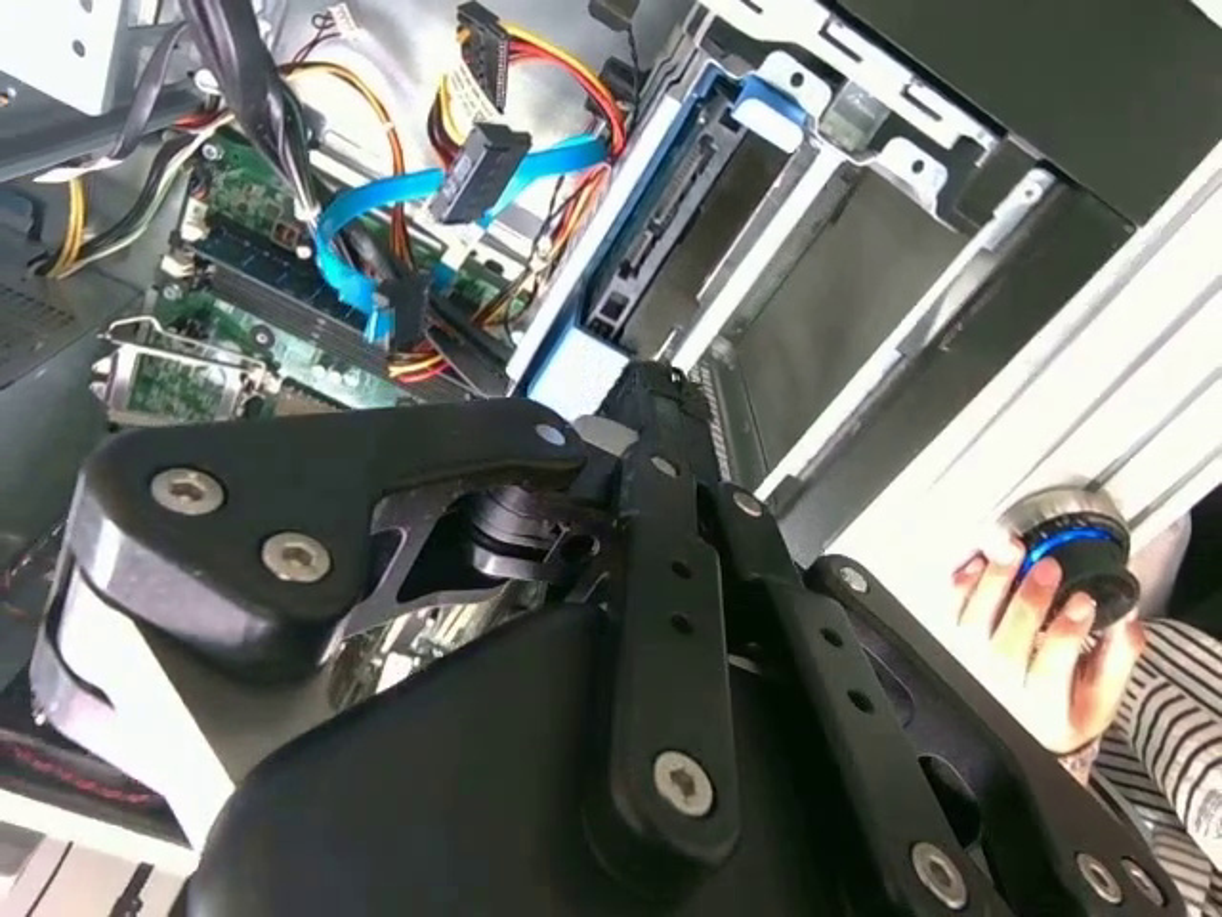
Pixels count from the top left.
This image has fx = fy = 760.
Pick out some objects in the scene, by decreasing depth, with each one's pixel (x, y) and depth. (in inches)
- white aluminum profile: [1119, 394], 15.3 in
- black cable connector: [621, 81], 11.2 in
- blue flat cable: [577, 153], 9.2 in
- black cable connector: [487, 42], 7.6 in
- black cable connector: [407, 298], 6.9 in
- black cable connector: [476, 180], 6.4 in

